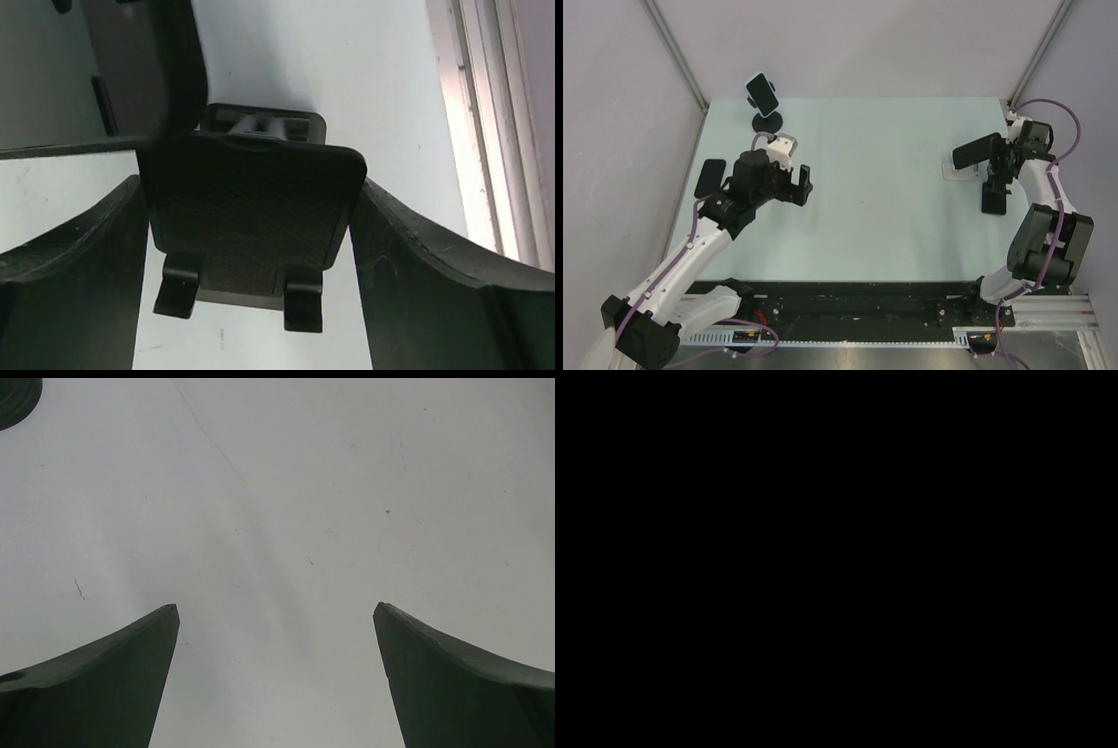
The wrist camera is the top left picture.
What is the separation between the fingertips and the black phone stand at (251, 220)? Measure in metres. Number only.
0.014
